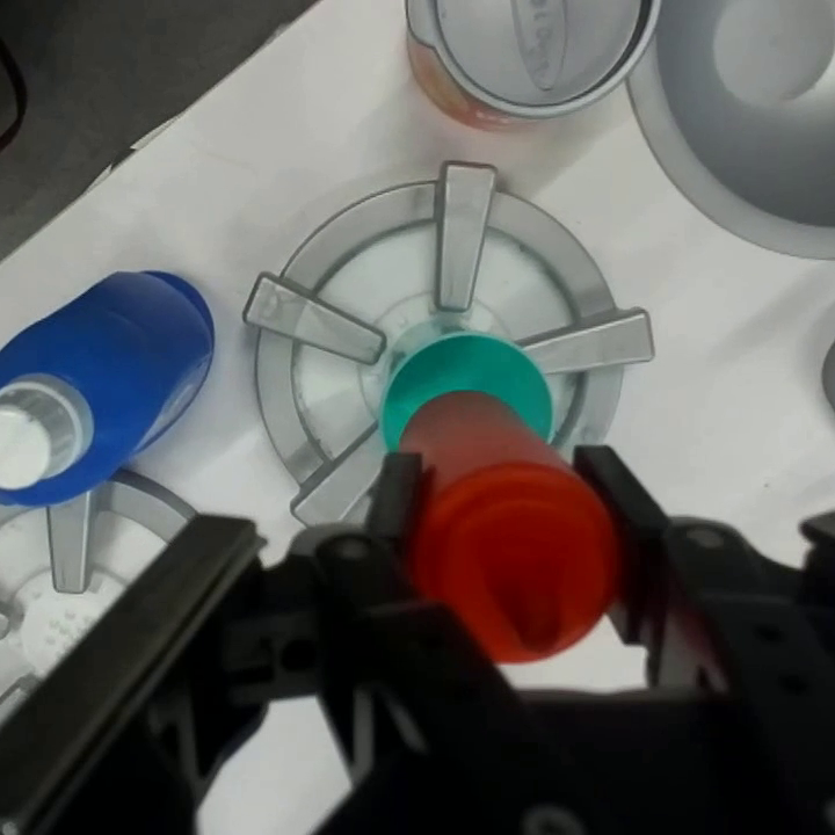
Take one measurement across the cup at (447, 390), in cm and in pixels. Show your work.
Actual size ≈ 4.5 cm
Edge pixels: (383, 395), (548, 383)
Size in pixels = √((548 - 383)² + (395 - 383)²) = 165 px
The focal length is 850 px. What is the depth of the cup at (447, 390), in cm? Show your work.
Distance from the camera = focal length × actual size / size in pixels = 850 × 4.5 / 165 = 23.2 cm
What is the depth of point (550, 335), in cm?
28.7
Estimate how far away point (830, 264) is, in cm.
30.1
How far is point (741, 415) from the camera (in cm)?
31.4
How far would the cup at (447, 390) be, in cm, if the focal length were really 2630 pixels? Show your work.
Distance from the camera = focal length × actual size / size in pixels = 2630 × 4.5 / 165 = 71.7 cm
